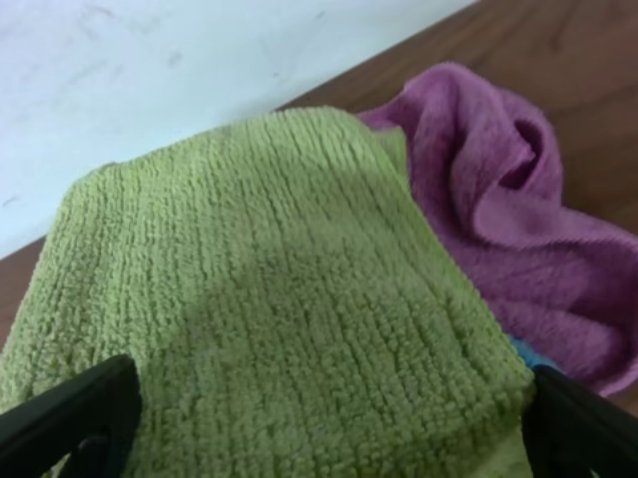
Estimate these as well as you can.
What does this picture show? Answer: A robot gripper's dark fingertips are at a green ribbed cloth, with a crumpled purple cloth behind it on a brown surface and something pale at the upper left.
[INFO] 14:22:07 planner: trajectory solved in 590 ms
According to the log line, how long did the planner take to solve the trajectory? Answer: 590 ms
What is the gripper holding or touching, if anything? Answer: A green cloth
Does the purple cloth at (x=531, y=225) lie on the left-hand or right-hand side of the gripper? Answer: right
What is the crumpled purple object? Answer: It is a piece of cloth.
What distance separates the purple cloth at (x=531, y=225) from the camera? Measure in centimeters. Round it. Answer: roughly 17 centimeters
